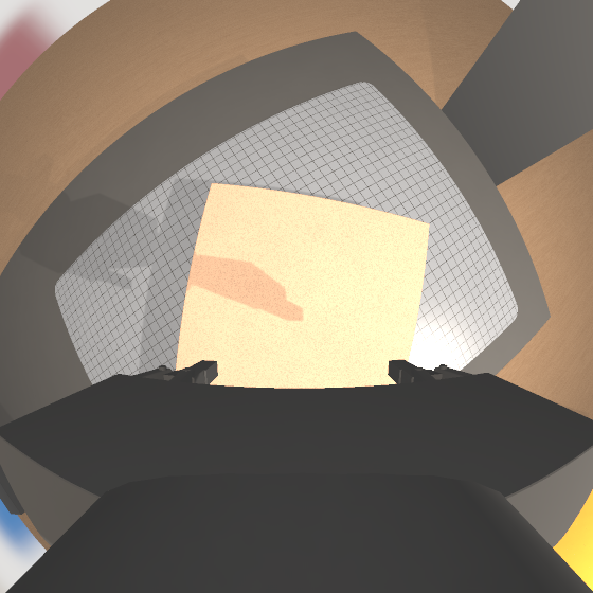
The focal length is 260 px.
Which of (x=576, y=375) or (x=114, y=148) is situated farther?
(x=576, y=375)

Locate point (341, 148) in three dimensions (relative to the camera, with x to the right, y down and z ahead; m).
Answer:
(0.058, -0.192, 0.301)

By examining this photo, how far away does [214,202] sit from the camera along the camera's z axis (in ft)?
0.737

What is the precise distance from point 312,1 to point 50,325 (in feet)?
7.821

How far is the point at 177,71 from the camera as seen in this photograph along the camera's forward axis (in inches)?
41.03

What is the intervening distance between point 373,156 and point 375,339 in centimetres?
23.7

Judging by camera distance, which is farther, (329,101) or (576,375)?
(576,375)

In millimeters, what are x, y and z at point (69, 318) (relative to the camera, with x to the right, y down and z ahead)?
(-358, 34, 305)

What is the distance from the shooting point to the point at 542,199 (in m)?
0.998

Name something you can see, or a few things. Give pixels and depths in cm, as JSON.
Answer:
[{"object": "box", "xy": [301, 290], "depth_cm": 22.2}]

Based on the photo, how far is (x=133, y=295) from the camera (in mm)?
304

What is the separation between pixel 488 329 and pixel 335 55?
493 millimetres

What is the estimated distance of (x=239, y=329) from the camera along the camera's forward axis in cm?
22.3

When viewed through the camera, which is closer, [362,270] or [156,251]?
[362,270]

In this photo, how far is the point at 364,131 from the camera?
0.301m

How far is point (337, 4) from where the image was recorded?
1.035 meters

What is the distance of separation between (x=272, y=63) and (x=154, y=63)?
1625 mm

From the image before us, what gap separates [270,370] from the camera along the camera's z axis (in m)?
0.222
